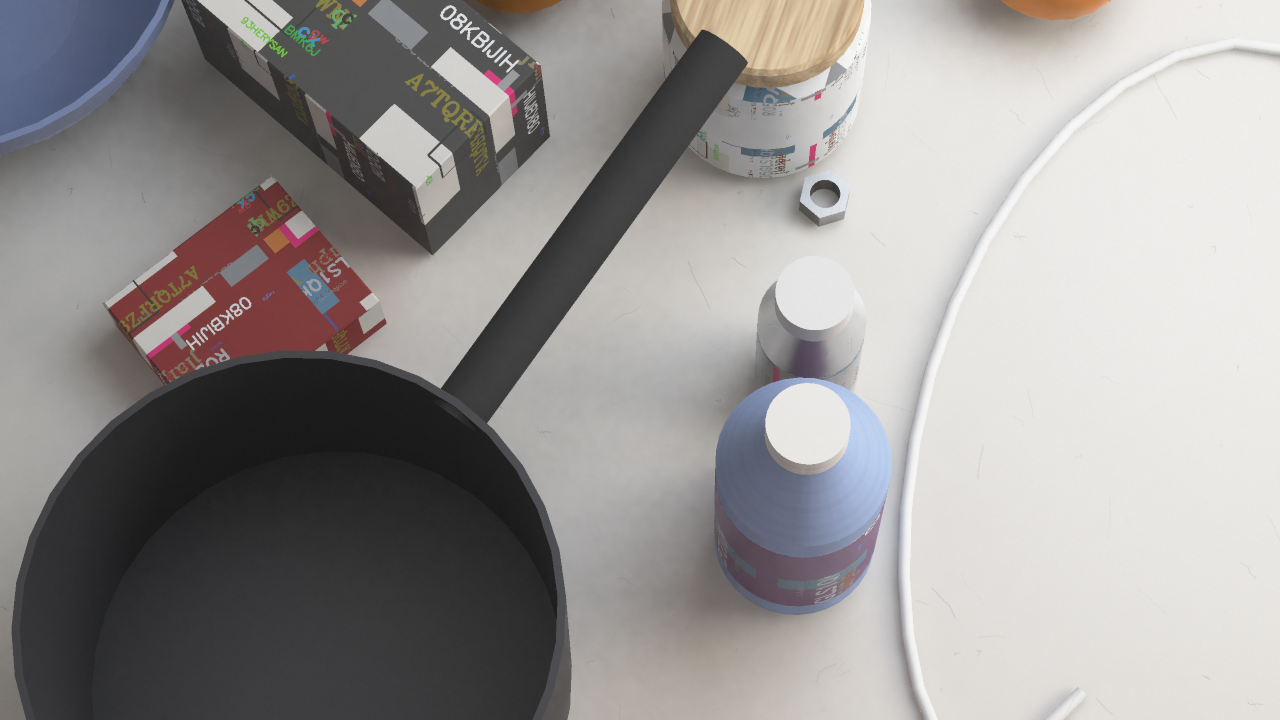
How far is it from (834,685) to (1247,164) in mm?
285

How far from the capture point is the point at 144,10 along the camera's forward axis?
1188 mm

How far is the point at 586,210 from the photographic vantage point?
104.2cm

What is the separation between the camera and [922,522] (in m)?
1.135

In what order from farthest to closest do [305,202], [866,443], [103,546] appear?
[305,202] → [103,546] → [866,443]

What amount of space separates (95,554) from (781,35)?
334mm

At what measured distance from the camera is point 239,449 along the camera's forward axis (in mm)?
1121

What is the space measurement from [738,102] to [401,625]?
24.8 centimetres

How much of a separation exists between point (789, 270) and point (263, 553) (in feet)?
0.806

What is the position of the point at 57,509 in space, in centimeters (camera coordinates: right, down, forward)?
(-21.4, 5.5, 103.1)

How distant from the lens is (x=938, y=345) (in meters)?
1.154

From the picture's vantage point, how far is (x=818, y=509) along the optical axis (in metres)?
1.012

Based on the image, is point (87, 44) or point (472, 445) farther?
point (87, 44)

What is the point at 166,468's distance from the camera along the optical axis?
3.599ft

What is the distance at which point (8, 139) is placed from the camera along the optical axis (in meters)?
1.122

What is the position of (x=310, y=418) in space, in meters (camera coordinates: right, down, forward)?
(-0.130, 0.023, 1.107)

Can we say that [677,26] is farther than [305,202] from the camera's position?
No
